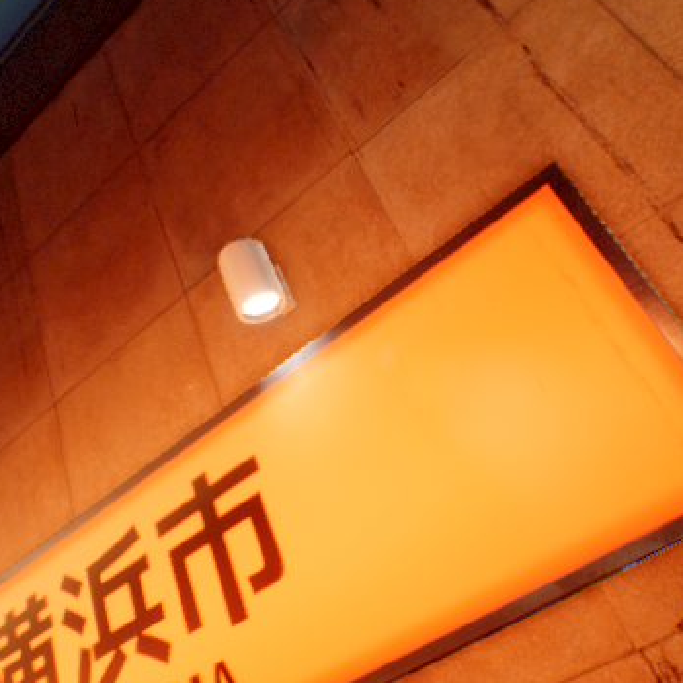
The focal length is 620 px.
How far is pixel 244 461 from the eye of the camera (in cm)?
349

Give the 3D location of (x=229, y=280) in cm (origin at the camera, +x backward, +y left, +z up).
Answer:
(-357, 63, 35)

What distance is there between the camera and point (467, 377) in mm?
2889

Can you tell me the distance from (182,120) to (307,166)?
1.45 m

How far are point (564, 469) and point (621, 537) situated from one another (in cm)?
33

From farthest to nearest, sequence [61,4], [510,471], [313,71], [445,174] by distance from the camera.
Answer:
1. [61,4]
2. [313,71]
3. [445,174]
4. [510,471]

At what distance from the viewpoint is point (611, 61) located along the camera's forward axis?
10.1ft

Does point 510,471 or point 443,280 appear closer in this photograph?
point 510,471

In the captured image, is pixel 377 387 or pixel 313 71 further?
pixel 313 71

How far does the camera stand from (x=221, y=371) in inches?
159

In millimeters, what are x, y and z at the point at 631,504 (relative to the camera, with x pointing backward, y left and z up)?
(-2390, -1131, -633)

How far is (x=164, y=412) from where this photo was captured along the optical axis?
4218 millimetres

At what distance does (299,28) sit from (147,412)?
9.48ft

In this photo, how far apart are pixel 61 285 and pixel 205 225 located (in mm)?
1622

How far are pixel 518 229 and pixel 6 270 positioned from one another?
15.8 ft

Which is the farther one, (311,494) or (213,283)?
(213,283)

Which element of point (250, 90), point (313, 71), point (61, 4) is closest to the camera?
point (313, 71)

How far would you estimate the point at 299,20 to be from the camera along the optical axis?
14.6ft

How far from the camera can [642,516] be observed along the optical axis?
2.36 metres

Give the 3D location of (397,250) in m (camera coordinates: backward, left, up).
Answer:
(-3.52, -0.32, 0.51)

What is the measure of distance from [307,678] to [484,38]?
3.52 m

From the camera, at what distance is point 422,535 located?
9.26ft

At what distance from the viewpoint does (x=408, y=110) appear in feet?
12.2
